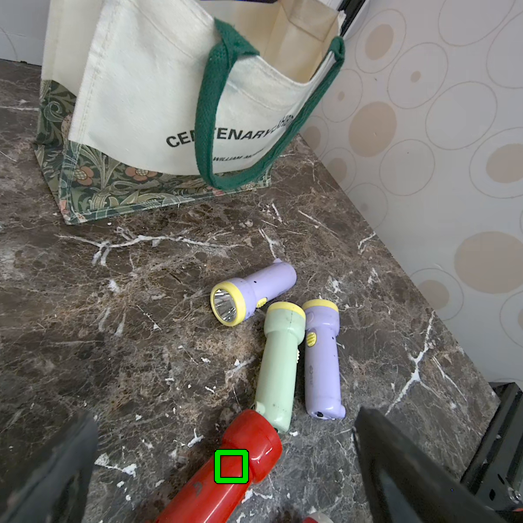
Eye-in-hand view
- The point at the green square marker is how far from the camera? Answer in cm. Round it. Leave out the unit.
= 22
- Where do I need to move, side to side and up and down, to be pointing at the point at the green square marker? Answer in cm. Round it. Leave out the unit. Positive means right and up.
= (1, -15)
